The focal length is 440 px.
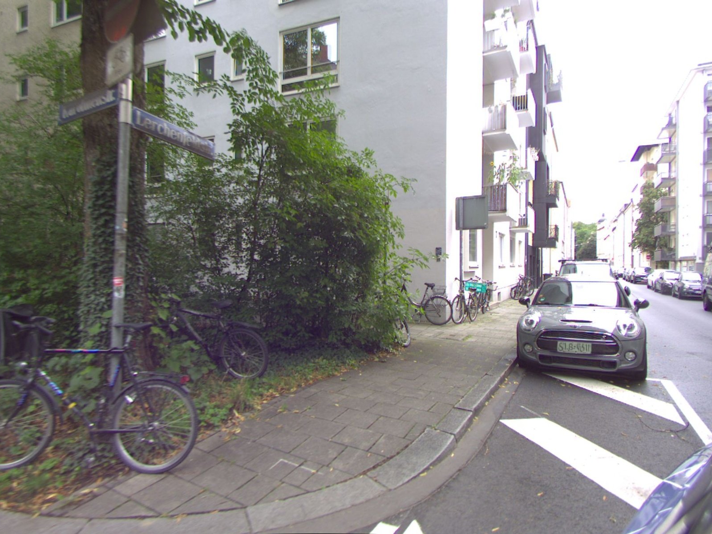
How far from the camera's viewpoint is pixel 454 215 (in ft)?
38.6

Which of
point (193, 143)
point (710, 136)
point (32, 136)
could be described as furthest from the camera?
point (710, 136)

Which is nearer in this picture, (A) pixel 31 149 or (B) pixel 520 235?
(A) pixel 31 149

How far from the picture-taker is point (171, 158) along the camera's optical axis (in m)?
9.13

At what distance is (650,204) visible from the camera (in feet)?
213

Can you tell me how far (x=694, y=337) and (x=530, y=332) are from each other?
608cm

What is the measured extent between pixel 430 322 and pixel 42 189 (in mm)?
8373

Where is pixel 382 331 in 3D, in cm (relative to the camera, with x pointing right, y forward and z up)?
(43, 752, -104)

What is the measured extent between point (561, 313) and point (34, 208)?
7.38 metres

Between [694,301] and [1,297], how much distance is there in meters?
26.1

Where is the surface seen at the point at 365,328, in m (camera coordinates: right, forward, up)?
(0.13, 6.98, -0.92)

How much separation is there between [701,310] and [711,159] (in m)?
32.3

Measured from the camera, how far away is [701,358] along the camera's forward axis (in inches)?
314

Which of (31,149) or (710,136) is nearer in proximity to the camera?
(31,149)

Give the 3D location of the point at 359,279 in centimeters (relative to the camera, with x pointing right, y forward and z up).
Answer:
(6, 783, -21)

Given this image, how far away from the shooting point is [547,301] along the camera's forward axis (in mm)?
7697

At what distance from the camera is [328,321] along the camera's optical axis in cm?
743

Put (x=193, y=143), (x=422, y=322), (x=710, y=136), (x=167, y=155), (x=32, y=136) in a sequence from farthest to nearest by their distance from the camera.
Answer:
(x=710, y=136) > (x=422, y=322) > (x=167, y=155) > (x=32, y=136) > (x=193, y=143)

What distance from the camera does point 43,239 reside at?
598 centimetres

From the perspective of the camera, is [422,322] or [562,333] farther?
[422,322]

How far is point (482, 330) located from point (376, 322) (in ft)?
11.9

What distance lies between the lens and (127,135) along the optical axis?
13.4 ft

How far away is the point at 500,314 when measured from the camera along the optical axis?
46.1ft
